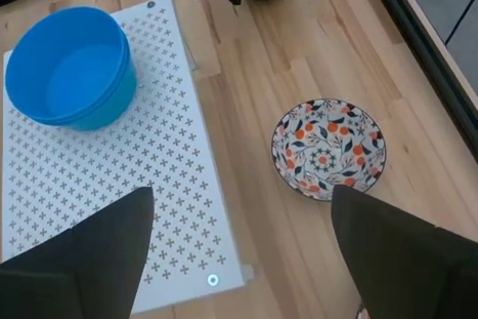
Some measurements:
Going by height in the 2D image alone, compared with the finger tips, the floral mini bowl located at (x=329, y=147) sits higher.
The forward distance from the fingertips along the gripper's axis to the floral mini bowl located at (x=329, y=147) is 28.8cm.
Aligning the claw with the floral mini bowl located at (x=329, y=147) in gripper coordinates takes 13.3cm right and 9.4cm down.
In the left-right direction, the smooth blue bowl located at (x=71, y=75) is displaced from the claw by 16.0cm left.
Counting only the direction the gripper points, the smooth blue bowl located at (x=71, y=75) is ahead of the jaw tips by 25.4cm.
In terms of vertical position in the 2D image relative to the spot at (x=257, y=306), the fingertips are further up.
